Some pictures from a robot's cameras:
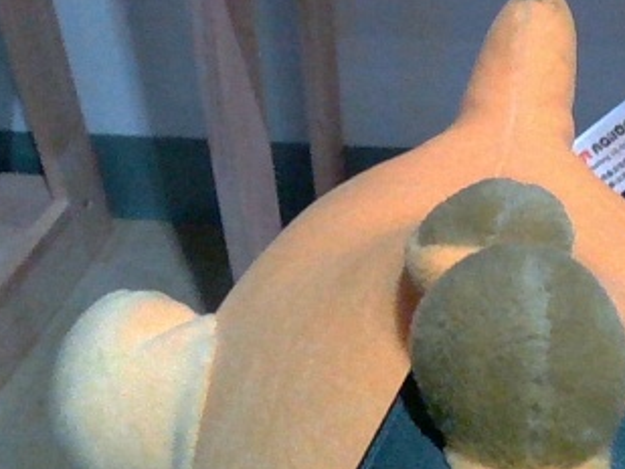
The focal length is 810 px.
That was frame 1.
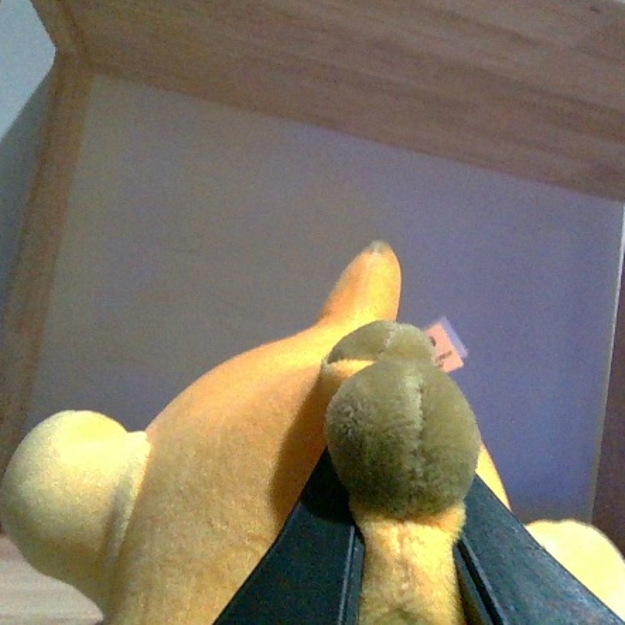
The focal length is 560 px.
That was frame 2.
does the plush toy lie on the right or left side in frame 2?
left
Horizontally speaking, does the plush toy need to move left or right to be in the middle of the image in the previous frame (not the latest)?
left
